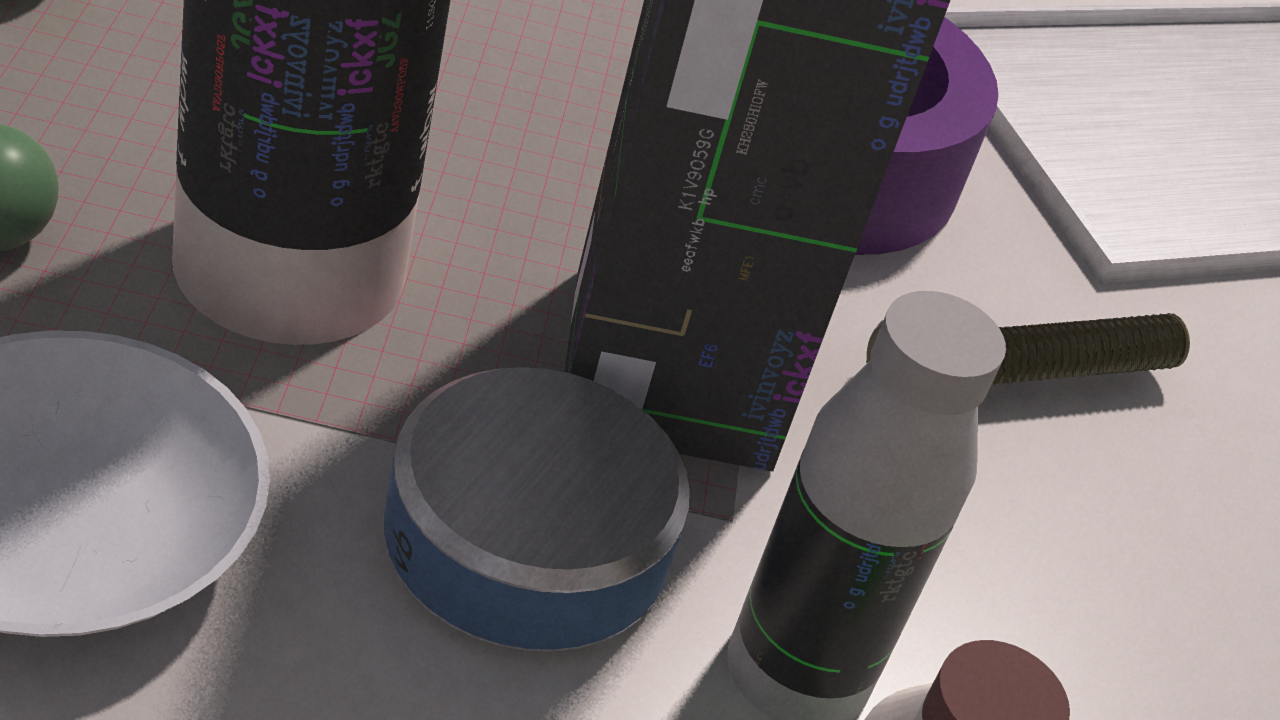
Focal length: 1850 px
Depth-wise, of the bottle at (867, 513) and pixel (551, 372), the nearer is the bottle at (867, 513).
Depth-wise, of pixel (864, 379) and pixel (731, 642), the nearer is pixel (864, 379).
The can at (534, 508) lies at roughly 51.0 cm from the camera.
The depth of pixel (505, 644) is 51.2 cm.
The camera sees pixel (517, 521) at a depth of 50.5 cm.
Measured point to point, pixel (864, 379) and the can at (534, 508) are 10.6 cm apart.
